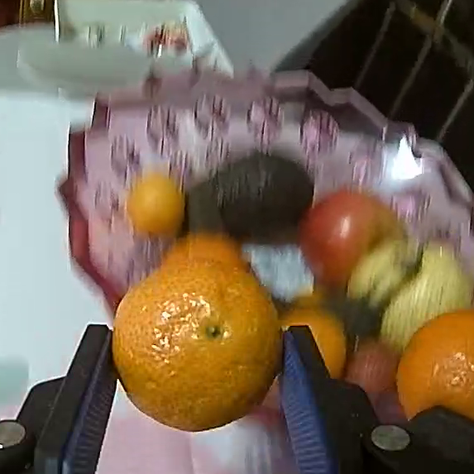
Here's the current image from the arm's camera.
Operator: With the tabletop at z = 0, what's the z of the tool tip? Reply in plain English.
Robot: I'd estimate 126 mm.
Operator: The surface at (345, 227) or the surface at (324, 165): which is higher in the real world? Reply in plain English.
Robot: The surface at (345, 227) is higher.
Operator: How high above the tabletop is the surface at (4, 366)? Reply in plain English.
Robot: Its height is 0 mm.
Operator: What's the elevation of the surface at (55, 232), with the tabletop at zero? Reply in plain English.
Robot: It's 0 mm up.
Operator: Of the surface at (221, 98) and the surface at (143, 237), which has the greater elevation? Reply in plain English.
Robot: The surface at (221, 98) is higher.
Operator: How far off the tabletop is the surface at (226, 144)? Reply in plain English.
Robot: Its height is 30 mm.
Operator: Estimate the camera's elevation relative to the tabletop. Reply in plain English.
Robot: It's 241 mm up.
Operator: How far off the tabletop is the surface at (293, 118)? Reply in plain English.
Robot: Its height is 46 mm.
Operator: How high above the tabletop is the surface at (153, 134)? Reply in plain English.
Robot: It's 44 mm up.
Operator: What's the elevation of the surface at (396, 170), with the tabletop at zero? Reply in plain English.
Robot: Its height is 49 mm.
